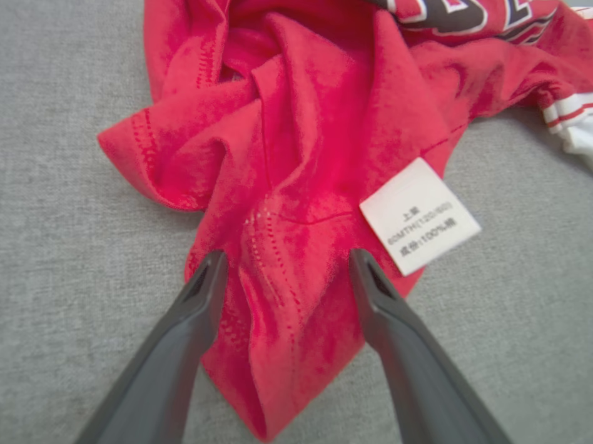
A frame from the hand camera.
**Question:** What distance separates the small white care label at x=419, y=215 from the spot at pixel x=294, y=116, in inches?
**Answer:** 2.2 inches.

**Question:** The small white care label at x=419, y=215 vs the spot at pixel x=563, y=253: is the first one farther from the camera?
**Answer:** No.

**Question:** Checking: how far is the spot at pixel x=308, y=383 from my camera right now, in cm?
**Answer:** 9.4 centimeters.

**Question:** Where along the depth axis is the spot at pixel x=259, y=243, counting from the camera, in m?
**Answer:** 0.092 meters.

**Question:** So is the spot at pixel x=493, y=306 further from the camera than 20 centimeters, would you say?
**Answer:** No.

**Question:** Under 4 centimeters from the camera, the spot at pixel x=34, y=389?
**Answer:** No.

